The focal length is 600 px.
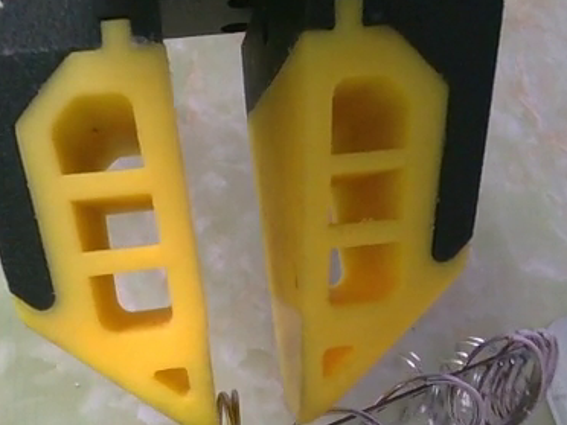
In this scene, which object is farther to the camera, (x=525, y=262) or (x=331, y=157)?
(x=525, y=262)

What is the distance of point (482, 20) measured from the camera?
0.262 feet

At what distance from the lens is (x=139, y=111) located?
0.243ft

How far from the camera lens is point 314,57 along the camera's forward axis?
3.01 inches

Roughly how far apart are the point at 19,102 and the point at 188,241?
0.028m

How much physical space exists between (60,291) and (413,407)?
29.7 centimetres

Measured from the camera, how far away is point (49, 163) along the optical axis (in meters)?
0.074

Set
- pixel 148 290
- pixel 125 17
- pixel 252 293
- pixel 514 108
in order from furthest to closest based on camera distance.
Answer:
1. pixel 514 108
2. pixel 252 293
3. pixel 148 290
4. pixel 125 17

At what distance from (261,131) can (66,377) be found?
0.219 metres

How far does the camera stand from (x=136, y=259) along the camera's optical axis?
0.263 ft

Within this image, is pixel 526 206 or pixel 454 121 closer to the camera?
pixel 454 121

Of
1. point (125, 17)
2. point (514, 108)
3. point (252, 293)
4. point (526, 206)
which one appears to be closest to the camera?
point (125, 17)

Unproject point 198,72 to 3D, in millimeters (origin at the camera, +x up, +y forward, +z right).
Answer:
(92, 392, -56)

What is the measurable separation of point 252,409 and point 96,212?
24.7 centimetres

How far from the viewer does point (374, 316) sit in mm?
91

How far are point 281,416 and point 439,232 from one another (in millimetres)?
247

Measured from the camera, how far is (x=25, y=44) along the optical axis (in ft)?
0.227

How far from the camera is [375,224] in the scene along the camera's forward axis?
0.284 ft

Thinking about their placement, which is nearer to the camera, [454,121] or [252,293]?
[454,121]

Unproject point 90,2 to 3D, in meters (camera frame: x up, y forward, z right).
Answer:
(0.025, 0.071, -0.023)

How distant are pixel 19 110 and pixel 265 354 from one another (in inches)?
10.58

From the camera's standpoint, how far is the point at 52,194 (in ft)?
0.245

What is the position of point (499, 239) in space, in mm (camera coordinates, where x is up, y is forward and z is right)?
(-19, 414, 144)
